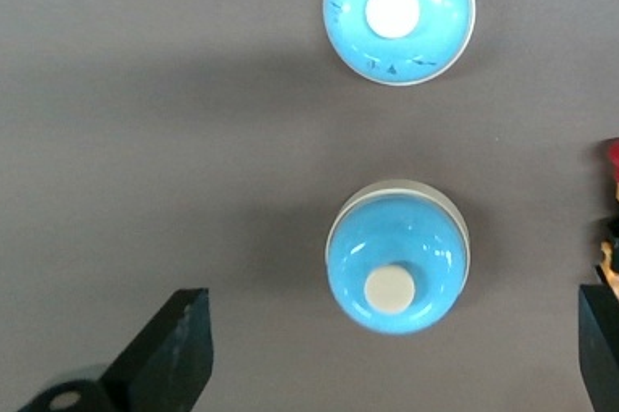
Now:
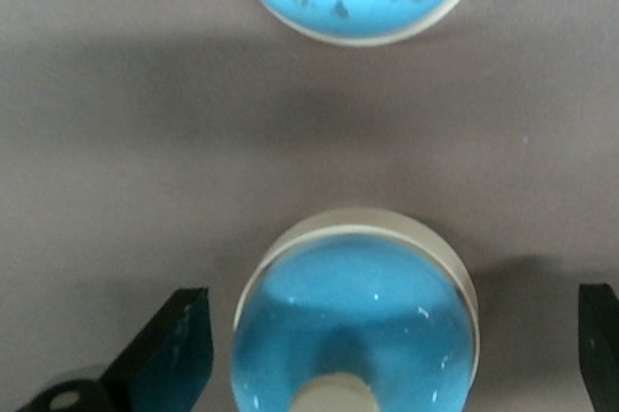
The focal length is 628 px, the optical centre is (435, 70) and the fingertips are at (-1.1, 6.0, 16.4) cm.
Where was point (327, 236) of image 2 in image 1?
[383, 194]
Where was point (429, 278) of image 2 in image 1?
[440, 218]
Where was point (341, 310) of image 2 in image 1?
[392, 234]
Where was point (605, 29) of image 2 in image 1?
[543, 73]
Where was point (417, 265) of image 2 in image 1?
[434, 212]
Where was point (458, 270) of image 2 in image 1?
[457, 215]
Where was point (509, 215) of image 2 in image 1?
[487, 183]
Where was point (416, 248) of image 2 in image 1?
[433, 202]
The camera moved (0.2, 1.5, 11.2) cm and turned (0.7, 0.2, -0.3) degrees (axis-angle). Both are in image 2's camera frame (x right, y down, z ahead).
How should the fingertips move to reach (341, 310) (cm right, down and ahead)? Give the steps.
Match in image 1: (392, 234)
Lens distortion: small
With the camera's turn undone = (392, 234) rotated by (-0.7, -0.2, 0.3) degrees = (389, 242)
Disparity in y = 242 - 310 = -68 px
Pixels from centre = 242 - 70 = 172 px
Depth = (focal length * move down - pixels from centre * move ahead) / disparity = (628 * 1.5 - 172 * 11.2) / (-68) = (942 - 1926.4) / (-68) = -984.4 / (-68) = 14.5 cm
Right of the camera = (x - centre x) * depth / focal length = (341 - 435) * 14.5 / 628 = -2.2 cm
Down from the camera = (y - centre y) * depth / focal length = (310 - 70) * 14.5 / 628 = 5.5 cm
From the fingertips = (right, down, depth) - fingertips = (-2.2, 5.5, 14.5) - (-1.1, 6.0, 16.4) = (-1.1, -0.5, -1.9) cm
Would closing now pinch that exact spot? yes
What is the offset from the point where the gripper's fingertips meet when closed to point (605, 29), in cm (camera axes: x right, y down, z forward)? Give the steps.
Match in image 1: (543, 73)
Lens distortion: small
With the camera's turn undone = (543, 73) rotated by (-0.7, -0.2, 0.3) degrees = (541, 81)
Disparity in x = 541 - 605 = -64 px
Pixels from centre = 541 - 435 = 106 px
Depth = (focal length * move right - pixels from centre * move ahead) / disparity = (628 * 0.2 - 106 * 11.2) / (-64) = (125.6 - 1187.2) / (-64) = -1061.6 / (-64) = 16.6 cm
Right of the camera = (x - centre x) * depth / focal length = (605 - 435) * 16.6 / 628 = 4.5 cm
Down from the camera = (y - centre y) * depth / focal length = (29 - 70) * 16.6 / 628 = -1.1 cm
From the fingertips = (right, down, depth) - fingertips = (4.5, -1.1, 16.6) - (-1.1, 6.0, 16.4) = (5.6, -7.1, 0.2) cm
Would closing now pinch that exact spot? no
